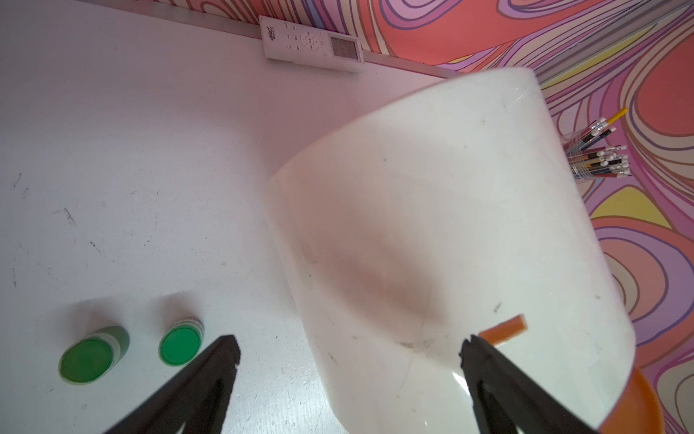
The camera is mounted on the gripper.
1. Gripper needs to face the white remote. What's the shift across and up/down? Report lengths in cm.
Left: 6.8 centimetres and up: 13.3 centimetres.
2. pointing at the green can at (92, 356): required horizontal and vertical move
Report lengths in cm.
Left: 20.7 centimetres and down: 9.6 centimetres.
3. Could you estimate how far the green can at (92, 356) is from the camera? Report lengths in cm.
About 19.5 centimetres.
